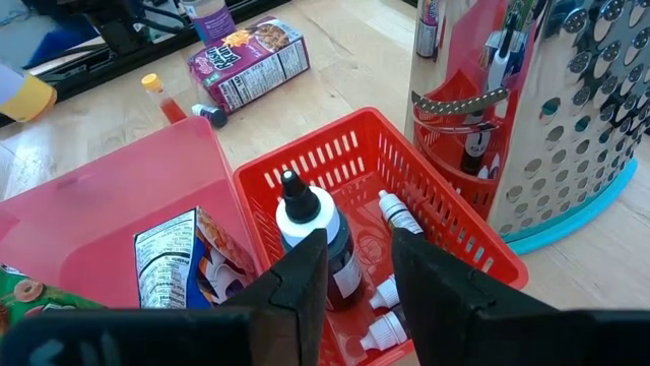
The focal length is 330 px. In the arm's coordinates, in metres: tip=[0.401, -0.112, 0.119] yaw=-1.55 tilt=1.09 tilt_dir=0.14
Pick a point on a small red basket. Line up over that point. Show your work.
Small red basket: at (447, 222)
Going straight down, the gripper lands at: (382, 330)
Offset right in the image ≈ 0.044 m
Offset up in the image ≈ 0.048 m
Image right, in the arm's axes = (cos(yaw), sin(yaw)) = (cos(-1.55), sin(-1.55)) = (0.021, -1.000)
Image up, in the arm's axes = (-sin(yaw), cos(yaw)) = (1.000, 0.021)
Move = offset right * image right + offset up * image up = 0.044 * (0.021, -1.000) + 0.048 * (1.000, 0.021) = (0.049, -0.043) m
Goal = tip + move = (0.401, -0.112) + (0.049, -0.043) = (0.450, -0.155) m
Length of the move = sqrt(0.049^2 + (-0.043)^2) = 0.065 m
Lined up to begin with (within 0.02 m)? 0.065 >= 0.02, so no
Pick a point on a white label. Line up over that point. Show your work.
White label: at (347, 277)
Going straight down, the gripper lands at: (382, 330)
Offset right in the image ≈ -0.015 m
Offset up in the image ≈ 0.019 m
Image right, in the arm's axes = (cos(yaw), sin(yaw)) = (cos(-1.55), sin(-1.55)) = (0.021, -1.000)
Image up, in the arm's axes = (-sin(yaw), cos(yaw)) = (1.000, 0.021)
Move = offset right * image right + offset up * image up = -0.015 * (0.021, -1.000) + 0.019 * (1.000, 0.021) = (0.019, 0.015) m
Goal = tip + move = (0.401, -0.112) + (0.019, 0.015) = (0.420, -0.097) m
Length of the move = sqrt(0.019^2 + 0.015^2) = 0.024 m
Lined up to begin with (within 0.02 m)? 0.024 >= 0.02, so no
